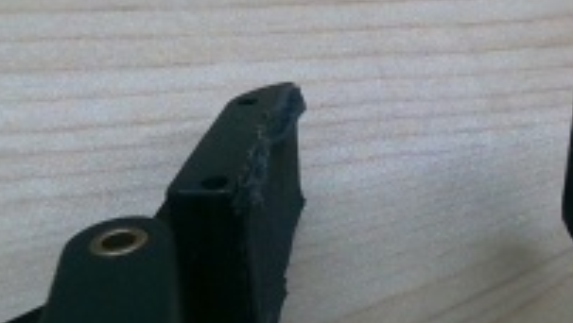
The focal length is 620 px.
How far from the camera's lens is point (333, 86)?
12.2 cm

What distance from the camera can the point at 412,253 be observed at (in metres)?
0.107

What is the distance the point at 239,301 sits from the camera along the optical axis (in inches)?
3.01

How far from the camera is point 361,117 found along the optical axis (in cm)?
11.9

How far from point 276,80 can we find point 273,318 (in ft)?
0.174

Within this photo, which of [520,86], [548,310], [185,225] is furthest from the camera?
[520,86]

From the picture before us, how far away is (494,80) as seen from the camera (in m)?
0.125

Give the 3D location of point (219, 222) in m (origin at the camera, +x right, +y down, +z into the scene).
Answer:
(-0.007, 0.007, 0.073)

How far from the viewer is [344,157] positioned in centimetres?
11.5

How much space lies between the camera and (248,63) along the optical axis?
4.87 inches

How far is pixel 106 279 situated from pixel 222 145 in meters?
0.023

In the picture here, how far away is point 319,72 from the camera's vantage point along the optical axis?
12.4 centimetres

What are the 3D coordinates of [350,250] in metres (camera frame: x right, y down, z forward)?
(0.011, 0.015, 0.107)

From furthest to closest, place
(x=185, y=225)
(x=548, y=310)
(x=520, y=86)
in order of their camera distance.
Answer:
(x=520, y=86) → (x=548, y=310) → (x=185, y=225)

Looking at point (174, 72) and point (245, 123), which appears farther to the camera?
point (174, 72)

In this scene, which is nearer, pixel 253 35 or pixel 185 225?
pixel 185 225

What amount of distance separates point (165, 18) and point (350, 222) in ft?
0.182

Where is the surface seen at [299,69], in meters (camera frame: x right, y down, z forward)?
(0.003, -0.018, 0.123)

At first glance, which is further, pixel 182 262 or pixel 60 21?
pixel 60 21

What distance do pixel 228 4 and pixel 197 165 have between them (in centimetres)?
6.1

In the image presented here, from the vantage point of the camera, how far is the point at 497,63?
0.127 m

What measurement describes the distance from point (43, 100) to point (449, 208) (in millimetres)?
75
